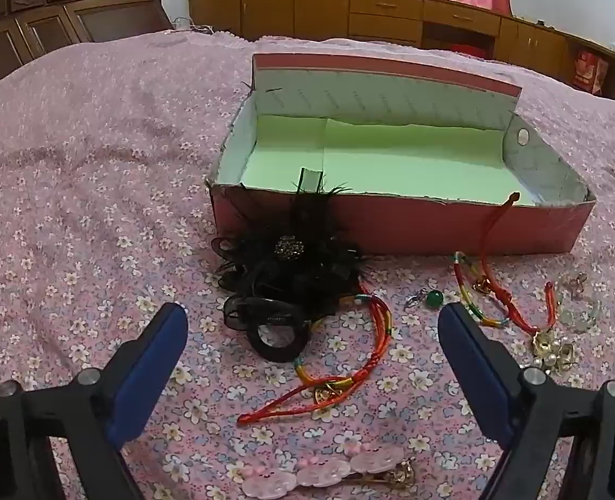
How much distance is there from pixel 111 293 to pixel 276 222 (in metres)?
0.109

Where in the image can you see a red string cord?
(486, 263)

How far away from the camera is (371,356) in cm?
15.2

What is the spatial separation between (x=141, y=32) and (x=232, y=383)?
167.9 cm

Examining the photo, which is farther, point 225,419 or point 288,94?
point 288,94

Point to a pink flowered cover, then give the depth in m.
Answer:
(46, 221), 0.215 m

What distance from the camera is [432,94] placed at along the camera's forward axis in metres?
0.277

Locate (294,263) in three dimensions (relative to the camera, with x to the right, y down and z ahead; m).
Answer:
(-0.006, 0.006, 0.160)

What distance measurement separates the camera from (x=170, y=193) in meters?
0.246

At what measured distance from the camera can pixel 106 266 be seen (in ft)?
0.609

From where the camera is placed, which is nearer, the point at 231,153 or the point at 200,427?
the point at 200,427

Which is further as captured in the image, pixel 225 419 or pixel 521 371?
pixel 225 419

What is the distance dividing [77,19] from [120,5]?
1.141ft

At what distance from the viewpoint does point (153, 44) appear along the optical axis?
0.768m

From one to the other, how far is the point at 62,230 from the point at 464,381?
27.6 cm

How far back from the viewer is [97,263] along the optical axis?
7.34 inches

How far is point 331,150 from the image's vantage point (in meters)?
0.298

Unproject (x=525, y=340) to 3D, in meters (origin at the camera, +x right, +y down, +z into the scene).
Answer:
(0.123, 0.055, 0.152)

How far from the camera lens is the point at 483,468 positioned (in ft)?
0.353
